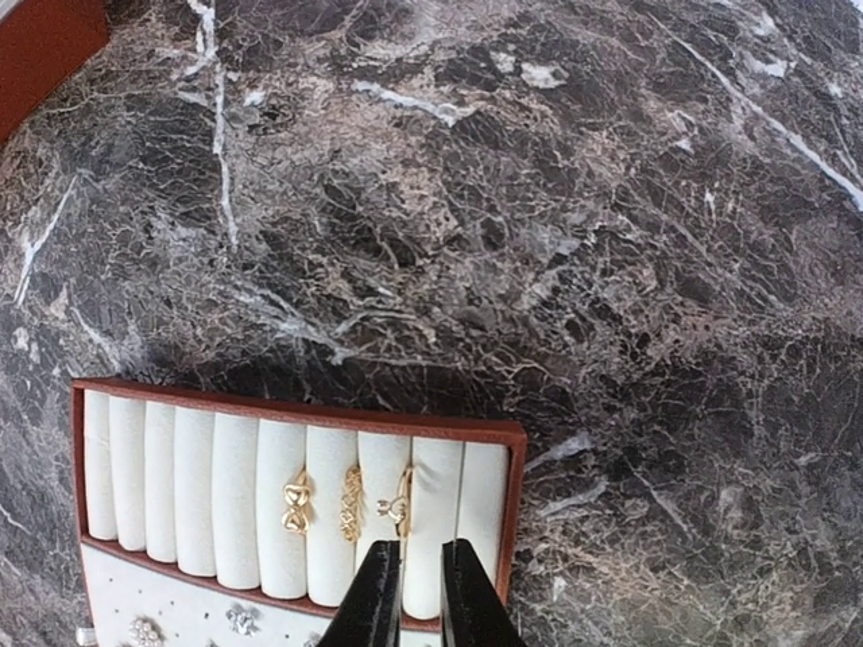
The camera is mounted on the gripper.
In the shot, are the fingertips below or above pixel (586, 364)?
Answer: below
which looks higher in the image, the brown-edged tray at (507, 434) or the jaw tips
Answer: the brown-edged tray at (507, 434)
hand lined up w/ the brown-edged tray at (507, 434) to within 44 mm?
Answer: yes
